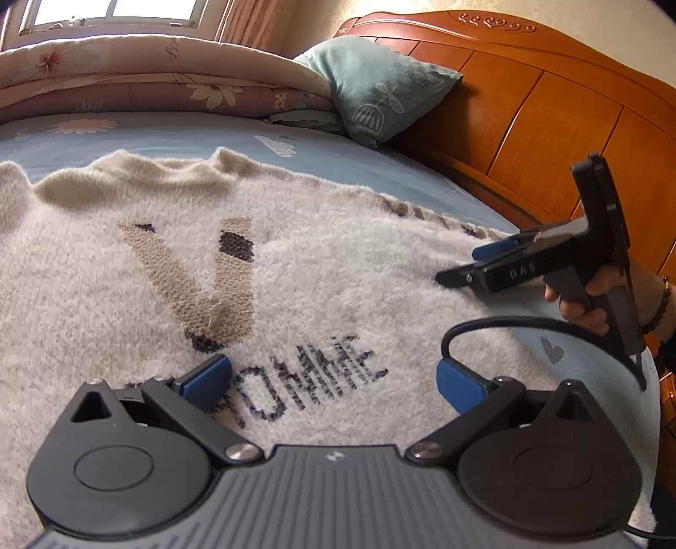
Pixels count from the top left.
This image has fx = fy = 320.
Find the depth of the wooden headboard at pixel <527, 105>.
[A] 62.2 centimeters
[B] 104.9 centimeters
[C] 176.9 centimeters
A
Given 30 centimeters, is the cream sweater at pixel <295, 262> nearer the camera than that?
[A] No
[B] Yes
B
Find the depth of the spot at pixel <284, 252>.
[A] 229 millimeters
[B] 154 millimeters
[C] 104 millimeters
A
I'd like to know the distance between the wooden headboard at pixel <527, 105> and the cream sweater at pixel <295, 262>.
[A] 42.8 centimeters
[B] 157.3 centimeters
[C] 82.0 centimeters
C
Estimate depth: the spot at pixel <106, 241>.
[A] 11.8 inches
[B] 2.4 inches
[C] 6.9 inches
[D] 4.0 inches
C
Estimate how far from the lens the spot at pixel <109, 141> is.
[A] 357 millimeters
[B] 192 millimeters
A
